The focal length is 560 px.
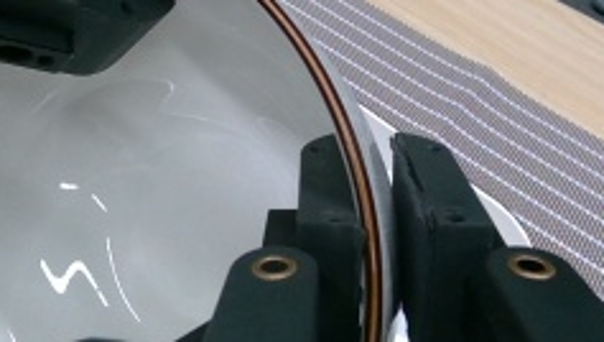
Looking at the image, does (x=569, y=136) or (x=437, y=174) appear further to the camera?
(x=569, y=136)

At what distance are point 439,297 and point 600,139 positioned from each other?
0.832 feet

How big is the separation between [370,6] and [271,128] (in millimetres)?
227

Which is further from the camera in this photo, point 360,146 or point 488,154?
point 488,154

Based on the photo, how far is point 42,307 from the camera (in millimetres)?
136

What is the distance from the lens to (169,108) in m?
0.123

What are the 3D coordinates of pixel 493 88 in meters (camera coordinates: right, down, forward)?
(0.103, -0.045, 0.291)

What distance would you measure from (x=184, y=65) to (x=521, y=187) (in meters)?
0.192

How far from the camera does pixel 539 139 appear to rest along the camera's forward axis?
275 mm

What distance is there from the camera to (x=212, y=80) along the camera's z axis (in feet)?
0.373

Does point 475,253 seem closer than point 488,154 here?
Yes

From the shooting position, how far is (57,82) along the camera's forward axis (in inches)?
4.55

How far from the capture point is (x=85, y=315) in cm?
13.7

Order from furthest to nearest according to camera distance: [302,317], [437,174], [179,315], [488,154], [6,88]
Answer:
1. [488,154]
2. [179,315]
3. [6,88]
4. [437,174]
5. [302,317]

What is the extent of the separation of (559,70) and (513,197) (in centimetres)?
10.5

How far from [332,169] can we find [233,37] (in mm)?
33

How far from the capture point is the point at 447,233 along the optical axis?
6.8 cm

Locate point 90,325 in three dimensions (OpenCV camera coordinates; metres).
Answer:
(-0.051, 0.037, 0.137)

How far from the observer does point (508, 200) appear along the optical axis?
0.250 m

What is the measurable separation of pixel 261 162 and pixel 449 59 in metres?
0.210

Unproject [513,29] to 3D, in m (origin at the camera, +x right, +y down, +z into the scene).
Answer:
(0.128, -0.086, 0.327)

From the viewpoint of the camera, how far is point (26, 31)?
0.092m

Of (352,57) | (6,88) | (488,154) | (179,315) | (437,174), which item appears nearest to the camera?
(437,174)
